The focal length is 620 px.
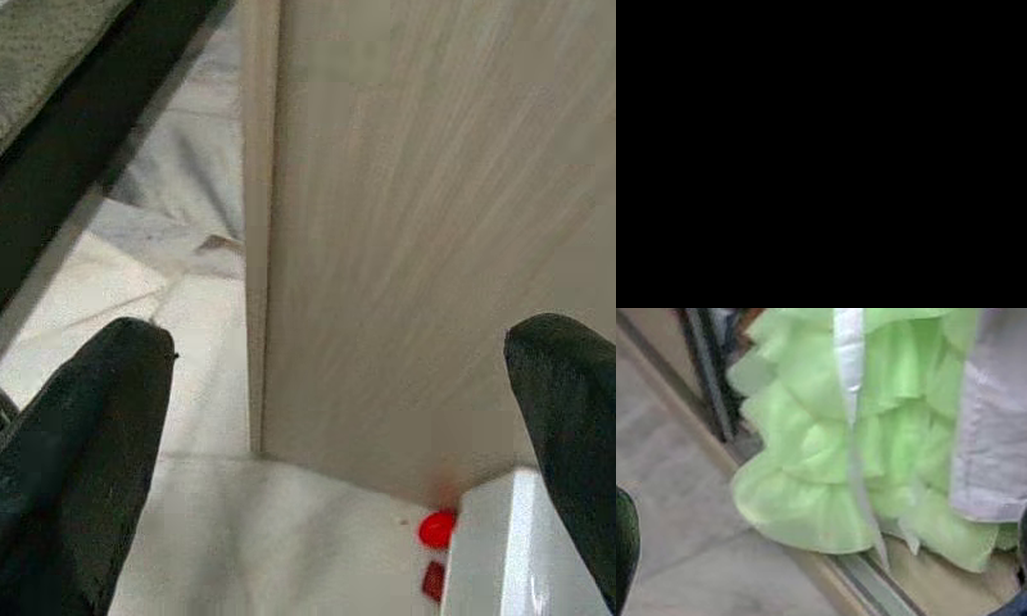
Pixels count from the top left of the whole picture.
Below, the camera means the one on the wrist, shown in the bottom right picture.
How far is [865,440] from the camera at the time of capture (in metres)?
0.660

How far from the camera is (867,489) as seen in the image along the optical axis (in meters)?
0.703

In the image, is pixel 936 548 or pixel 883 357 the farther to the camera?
pixel 936 548

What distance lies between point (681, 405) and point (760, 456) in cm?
46.0

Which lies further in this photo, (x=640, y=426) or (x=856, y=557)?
(x=640, y=426)

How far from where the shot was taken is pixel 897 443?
2.237 feet

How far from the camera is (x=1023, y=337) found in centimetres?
46.8

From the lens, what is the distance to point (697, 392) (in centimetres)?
111.7

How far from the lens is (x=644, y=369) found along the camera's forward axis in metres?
1.258

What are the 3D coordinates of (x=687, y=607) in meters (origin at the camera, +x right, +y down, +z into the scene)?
(-0.200, 0.218, 0.905)

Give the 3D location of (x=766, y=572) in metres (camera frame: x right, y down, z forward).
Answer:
(-0.084, 0.170, 0.936)

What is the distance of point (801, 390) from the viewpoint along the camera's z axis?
624 millimetres

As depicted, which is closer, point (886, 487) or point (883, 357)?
point (883, 357)

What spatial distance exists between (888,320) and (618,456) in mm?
737

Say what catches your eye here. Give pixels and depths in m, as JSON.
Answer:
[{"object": "green ruffled dress", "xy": [854, 404], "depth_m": 0.614}]

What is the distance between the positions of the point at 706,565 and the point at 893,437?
42.2 cm

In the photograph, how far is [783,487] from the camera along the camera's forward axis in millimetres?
716

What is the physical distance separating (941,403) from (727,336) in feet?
1.439
